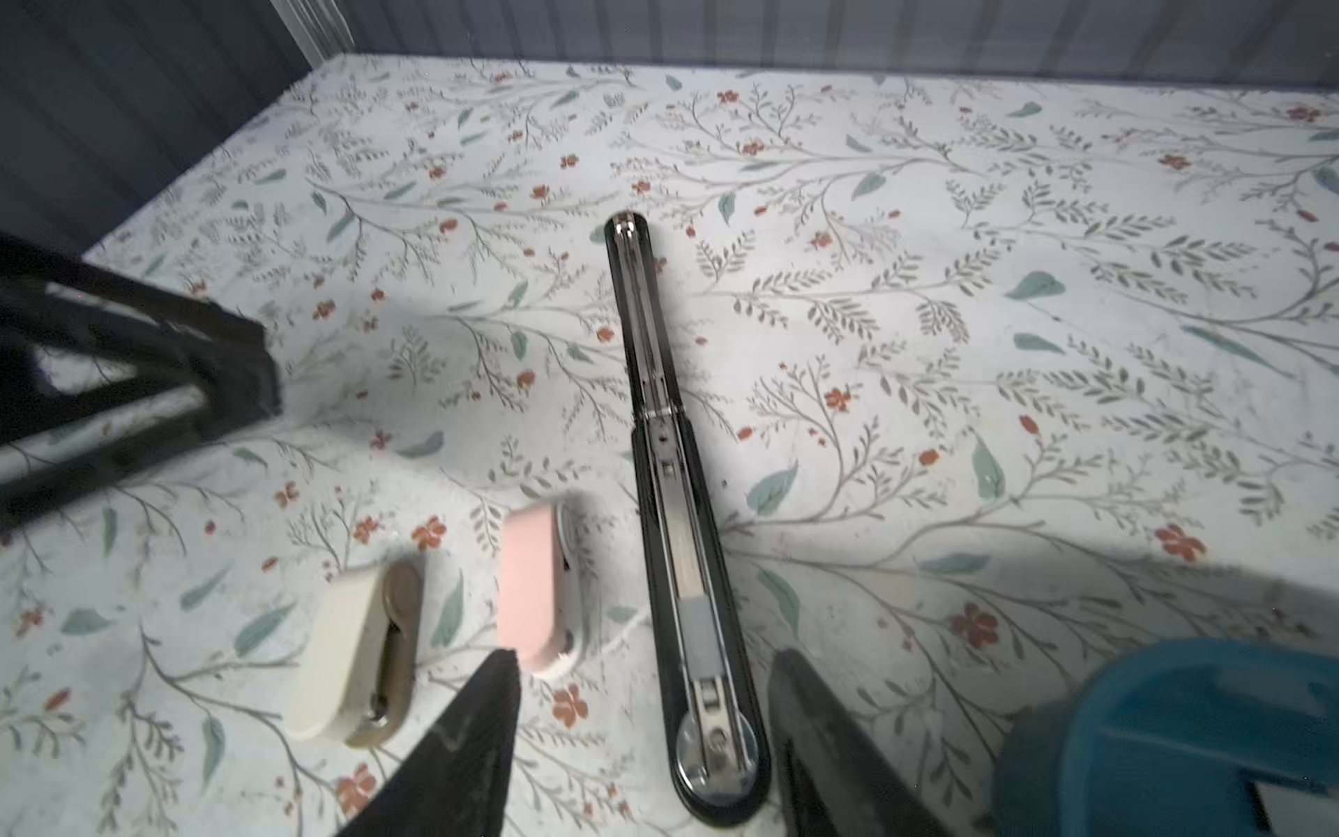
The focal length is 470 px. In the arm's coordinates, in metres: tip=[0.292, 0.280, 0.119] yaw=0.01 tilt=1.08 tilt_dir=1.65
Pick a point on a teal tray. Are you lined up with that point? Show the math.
Teal tray: at (1160, 724)
Where the gripper would land if lowered vertically: (675, 712)
Offset right in the image ≈ 0.155 m
Offset up in the image ≈ -0.007 m
Image right, in the arm's axes = (cos(yaw), sin(yaw)) = (cos(0.01), sin(0.01)) = (1.000, 0.010)
Image up, in the arm's axes = (-sin(yaw), cos(yaw)) = (-0.010, 1.000)
Move = offset right × image right + offset up × image up = 0.155 × (1.000, 0.010) + (-0.007) × (-0.010, 1.000) = (0.155, -0.005) m
Target = tip + move = (0.292, 0.280) + (0.155, -0.005) = (0.447, 0.275) m
Length of the move = √(0.155² + (-0.005)²) = 0.155 m
Lined up (within 0.02 m)? 0.155 ≥ 0.02, so no
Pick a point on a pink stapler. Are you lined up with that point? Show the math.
Pink stapler: at (532, 586)
Where the gripper would land if lowered vertically: (675, 712)
Offset right in the image ≈ -0.051 m
Offset up in the image ≈ 0.038 m
Image right, in the arm's axes = (cos(yaw), sin(yaw)) = (cos(0.01), sin(0.01)) = (1.000, 0.010)
Image up, in the arm's axes = (-sin(yaw), cos(yaw)) = (-0.010, 1.000)
Move = offset right × image right + offset up × image up = -0.051 × (1.000, 0.010) + 0.038 × (-0.010, 1.000) = (-0.051, 0.037) m
Target = tip + move = (0.292, 0.280) + (-0.051, 0.037) = (0.241, 0.317) m
Length of the move = √((-0.051)² + 0.037²) = 0.063 m
Lined up (within 0.02 m)? 0.063 ≥ 0.02, so no
